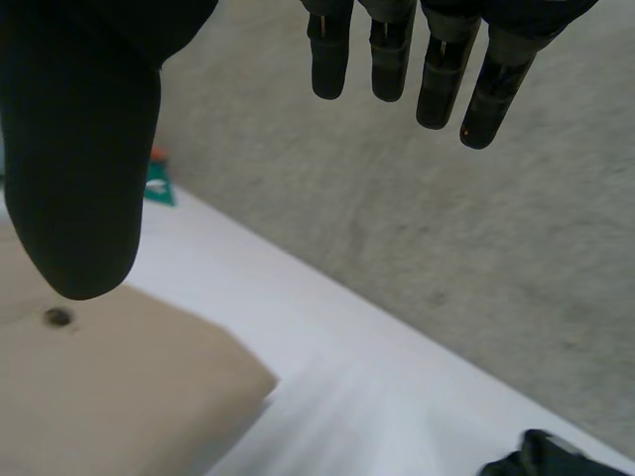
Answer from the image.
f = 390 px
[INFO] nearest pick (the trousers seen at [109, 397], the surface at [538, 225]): trousers seen at [109, 397]
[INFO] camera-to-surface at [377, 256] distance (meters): 0.72
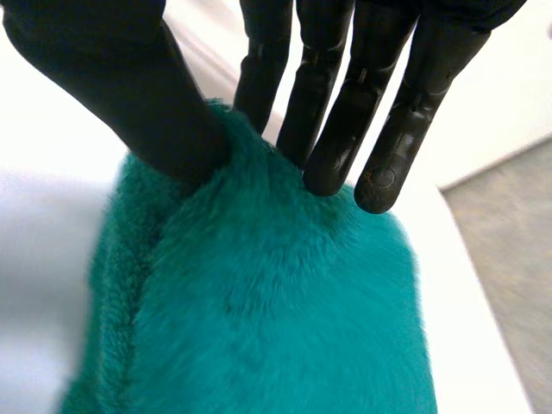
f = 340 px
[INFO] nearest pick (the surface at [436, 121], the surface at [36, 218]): surface at [36, 218]
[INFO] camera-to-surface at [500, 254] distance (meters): 0.70
